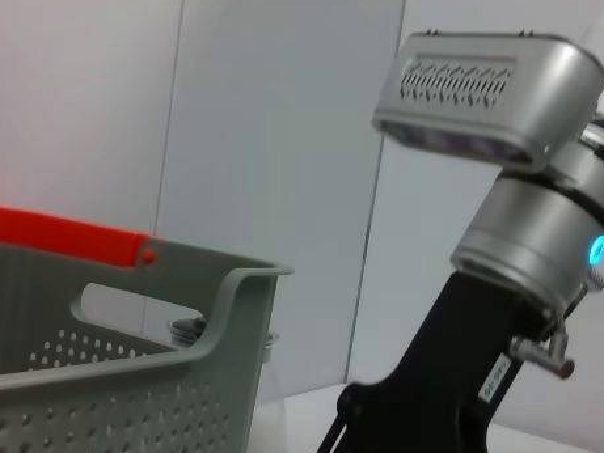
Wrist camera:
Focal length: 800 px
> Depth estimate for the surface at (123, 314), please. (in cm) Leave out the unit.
67.5
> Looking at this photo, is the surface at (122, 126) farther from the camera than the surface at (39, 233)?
Yes
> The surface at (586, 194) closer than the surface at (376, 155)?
Yes
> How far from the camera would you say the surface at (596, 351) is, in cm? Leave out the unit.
89.8
